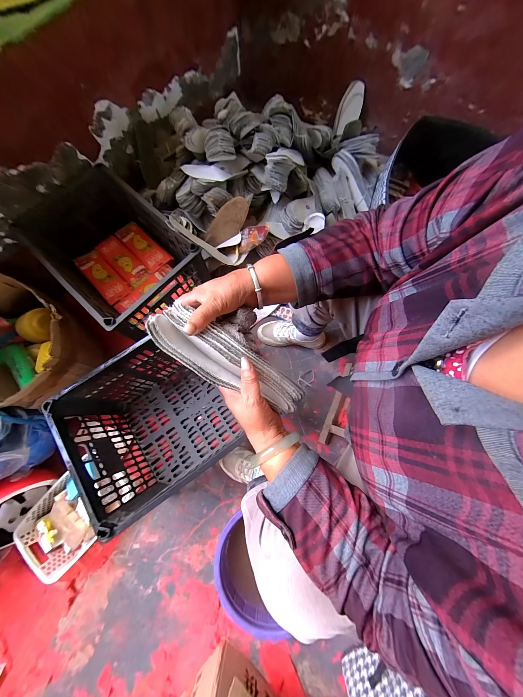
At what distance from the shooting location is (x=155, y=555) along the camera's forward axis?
2.245ft

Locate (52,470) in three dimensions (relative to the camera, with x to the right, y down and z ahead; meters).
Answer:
(-0.636, 0.372, 0.684)

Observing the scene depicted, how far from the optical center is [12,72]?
1.817 ft

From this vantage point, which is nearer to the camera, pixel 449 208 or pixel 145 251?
pixel 449 208

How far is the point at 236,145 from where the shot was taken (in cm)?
73.5

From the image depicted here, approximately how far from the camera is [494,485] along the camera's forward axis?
14.4cm

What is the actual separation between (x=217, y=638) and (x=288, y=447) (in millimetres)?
773

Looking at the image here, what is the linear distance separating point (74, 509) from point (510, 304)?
99.7 cm

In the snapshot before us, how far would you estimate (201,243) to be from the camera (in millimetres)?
644

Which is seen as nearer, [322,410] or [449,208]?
[449,208]

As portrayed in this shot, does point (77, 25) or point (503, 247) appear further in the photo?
point (77, 25)

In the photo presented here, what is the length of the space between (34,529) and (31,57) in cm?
126.5

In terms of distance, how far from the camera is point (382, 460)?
23.8 centimetres

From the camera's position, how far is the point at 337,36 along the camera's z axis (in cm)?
82.4

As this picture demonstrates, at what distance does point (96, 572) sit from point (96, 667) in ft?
0.730

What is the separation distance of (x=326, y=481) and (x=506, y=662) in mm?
165

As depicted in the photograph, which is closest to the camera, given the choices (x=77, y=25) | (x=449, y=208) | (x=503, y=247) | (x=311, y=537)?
(x=503, y=247)

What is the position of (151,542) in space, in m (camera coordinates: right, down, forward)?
(-0.337, 0.595, 0.690)

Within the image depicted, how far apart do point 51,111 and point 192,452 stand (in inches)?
43.03

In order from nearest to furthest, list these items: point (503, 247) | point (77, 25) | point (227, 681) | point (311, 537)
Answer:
point (503, 247), point (311, 537), point (227, 681), point (77, 25)

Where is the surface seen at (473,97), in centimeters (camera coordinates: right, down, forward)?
(73.9, -87.1, 78.2)

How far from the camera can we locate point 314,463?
0.940 feet

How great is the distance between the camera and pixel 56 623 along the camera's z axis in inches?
25.85
